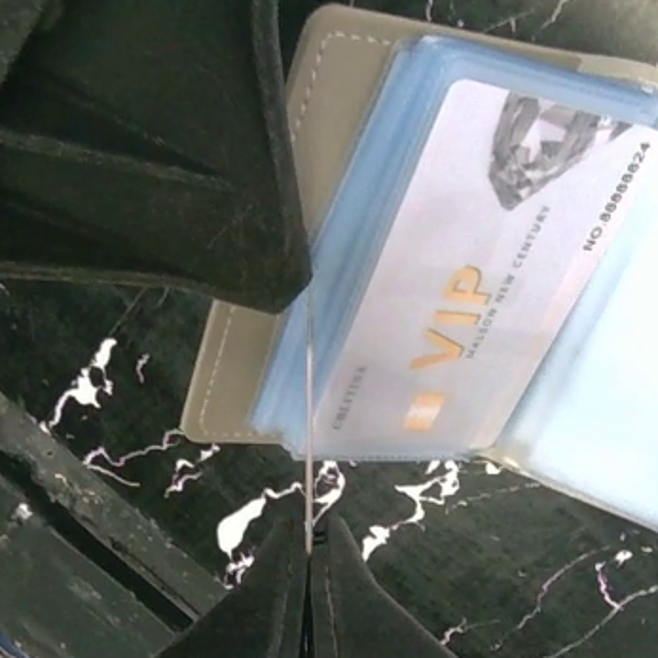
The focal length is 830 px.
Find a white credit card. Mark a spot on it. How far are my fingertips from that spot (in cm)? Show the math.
Where the fingertips would meet: at (309, 531), depth: about 14.9 cm
White credit card: at (522, 184), depth: about 16.3 cm
Forward = object depth - fingertip depth = 16.3 - 14.9 = 1.4 cm
Right of the fingertips: about 4.2 cm
Down from the fingertips: about -6.7 cm
Total distance = sqrt(forward^2 + right^2 + down^2) = sqrt(1.4^2 + 4.2^2 + (-6.7)^2) = 8.0 cm
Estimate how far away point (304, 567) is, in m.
0.115
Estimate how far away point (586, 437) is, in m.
0.211
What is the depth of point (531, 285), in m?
0.181
